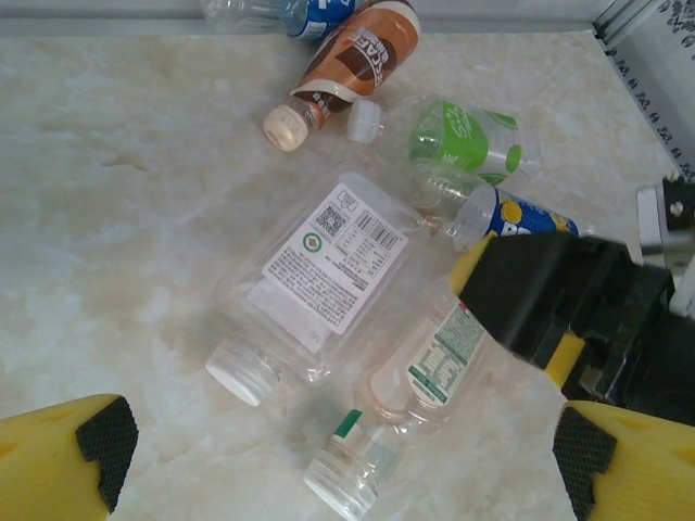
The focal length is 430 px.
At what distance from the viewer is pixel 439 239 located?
14.22 inches

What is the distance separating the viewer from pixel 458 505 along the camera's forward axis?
286 mm

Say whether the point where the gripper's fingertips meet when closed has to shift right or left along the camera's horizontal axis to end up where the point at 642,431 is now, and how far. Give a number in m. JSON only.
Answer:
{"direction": "right", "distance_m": 0.053}

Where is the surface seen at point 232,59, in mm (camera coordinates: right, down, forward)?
(-90, -173, 357)

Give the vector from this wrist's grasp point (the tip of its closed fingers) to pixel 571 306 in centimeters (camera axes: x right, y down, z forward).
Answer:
(10.1, -1.6, 9.3)

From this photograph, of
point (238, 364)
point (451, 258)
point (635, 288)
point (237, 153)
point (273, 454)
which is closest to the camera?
point (635, 288)

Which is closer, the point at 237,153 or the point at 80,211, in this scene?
the point at 80,211

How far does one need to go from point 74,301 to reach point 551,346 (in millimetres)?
263

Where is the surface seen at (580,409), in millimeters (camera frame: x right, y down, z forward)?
(49, 29, 86)

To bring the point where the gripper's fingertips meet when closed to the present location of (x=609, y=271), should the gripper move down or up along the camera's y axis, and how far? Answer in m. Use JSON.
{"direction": "up", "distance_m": 0.031}

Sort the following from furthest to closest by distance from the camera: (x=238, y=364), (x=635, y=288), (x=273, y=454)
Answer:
(x=273, y=454), (x=238, y=364), (x=635, y=288)

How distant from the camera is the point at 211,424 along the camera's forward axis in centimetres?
25.7

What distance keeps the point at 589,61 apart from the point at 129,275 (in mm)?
585

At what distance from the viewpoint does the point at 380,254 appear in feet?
0.91

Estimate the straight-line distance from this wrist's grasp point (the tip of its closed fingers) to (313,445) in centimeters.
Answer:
19.6

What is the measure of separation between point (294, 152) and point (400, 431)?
0.730ft

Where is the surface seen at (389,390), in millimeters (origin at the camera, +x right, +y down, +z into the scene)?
(29, 76, 256)

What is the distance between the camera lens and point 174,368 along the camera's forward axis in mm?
261

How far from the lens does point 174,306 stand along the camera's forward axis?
273 millimetres

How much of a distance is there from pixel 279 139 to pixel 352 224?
3.95 inches

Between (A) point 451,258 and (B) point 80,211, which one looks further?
(A) point 451,258

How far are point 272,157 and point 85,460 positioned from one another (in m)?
0.28

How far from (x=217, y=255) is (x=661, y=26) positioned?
0.67 m

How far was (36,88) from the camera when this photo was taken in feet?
0.96

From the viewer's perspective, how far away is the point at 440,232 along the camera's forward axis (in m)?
0.36

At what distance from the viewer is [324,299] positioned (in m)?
0.25
